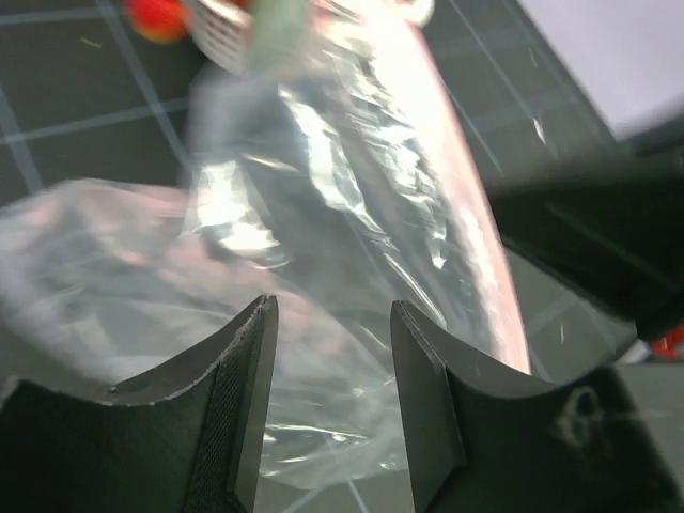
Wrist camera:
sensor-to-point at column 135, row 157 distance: 0.328 m
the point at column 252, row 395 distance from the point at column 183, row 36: 0.387 m
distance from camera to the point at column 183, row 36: 0.383 m
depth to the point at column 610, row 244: 0.145 m
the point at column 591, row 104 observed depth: 0.583 m
